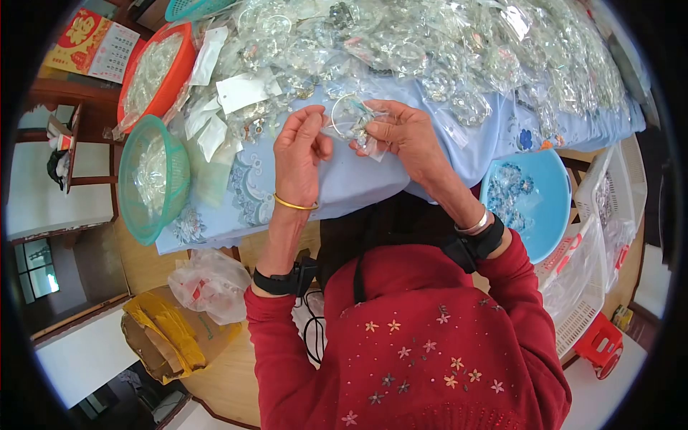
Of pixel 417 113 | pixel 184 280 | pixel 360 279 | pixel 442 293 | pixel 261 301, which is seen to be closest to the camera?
pixel 417 113

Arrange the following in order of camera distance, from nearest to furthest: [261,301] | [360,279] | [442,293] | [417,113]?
[417,113] → [442,293] → [261,301] → [360,279]

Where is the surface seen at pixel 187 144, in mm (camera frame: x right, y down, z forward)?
(-311, -138, 342)

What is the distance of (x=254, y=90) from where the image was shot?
0.953ft

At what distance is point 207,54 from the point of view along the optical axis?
26.9 cm

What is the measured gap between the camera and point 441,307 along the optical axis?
24.2 centimetres

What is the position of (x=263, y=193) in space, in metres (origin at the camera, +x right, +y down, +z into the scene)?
(-0.128, -0.033, 0.338)

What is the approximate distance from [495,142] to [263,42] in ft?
1.342

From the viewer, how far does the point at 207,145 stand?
32.0cm

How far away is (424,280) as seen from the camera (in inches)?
13.31

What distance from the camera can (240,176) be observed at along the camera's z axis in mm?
342

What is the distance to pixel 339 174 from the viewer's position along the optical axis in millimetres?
317

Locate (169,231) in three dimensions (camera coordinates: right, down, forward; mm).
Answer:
(-392, 39, 382)

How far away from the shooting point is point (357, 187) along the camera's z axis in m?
0.315

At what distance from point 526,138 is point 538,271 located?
0.504 meters

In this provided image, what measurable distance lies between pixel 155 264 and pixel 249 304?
1819 millimetres

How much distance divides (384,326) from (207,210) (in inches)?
14.14

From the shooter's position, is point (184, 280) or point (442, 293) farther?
point (184, 280)

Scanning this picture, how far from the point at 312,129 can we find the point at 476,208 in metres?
0.225

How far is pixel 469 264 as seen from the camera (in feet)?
0.915

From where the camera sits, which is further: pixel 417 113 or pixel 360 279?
pixel 360 279

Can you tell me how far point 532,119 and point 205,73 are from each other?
595mm

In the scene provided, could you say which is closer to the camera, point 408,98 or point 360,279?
point 408,98
